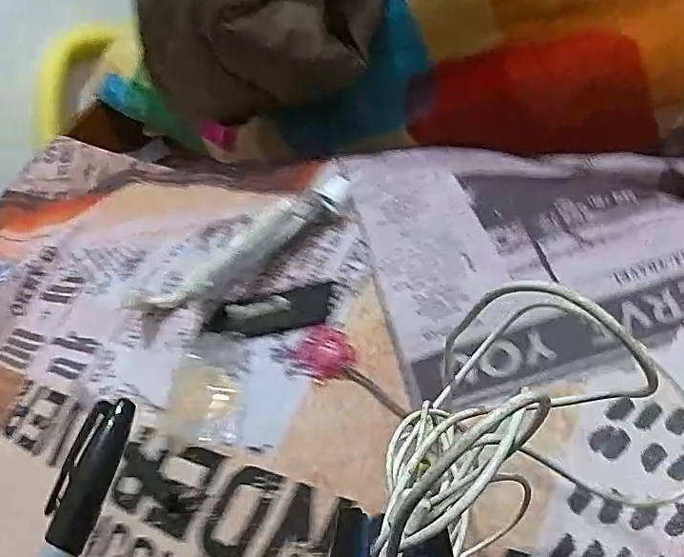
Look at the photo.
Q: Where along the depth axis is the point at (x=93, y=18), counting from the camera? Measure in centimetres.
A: 125.2 centimetres
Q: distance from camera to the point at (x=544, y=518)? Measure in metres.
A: 0.163 metres
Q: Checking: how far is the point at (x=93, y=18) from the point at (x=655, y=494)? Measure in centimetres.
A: 149.0 centimetres
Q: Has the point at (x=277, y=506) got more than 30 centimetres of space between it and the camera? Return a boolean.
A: False
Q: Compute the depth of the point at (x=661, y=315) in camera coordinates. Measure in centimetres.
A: 19.5 centimetres
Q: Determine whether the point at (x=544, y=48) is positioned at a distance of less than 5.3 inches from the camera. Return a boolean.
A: False
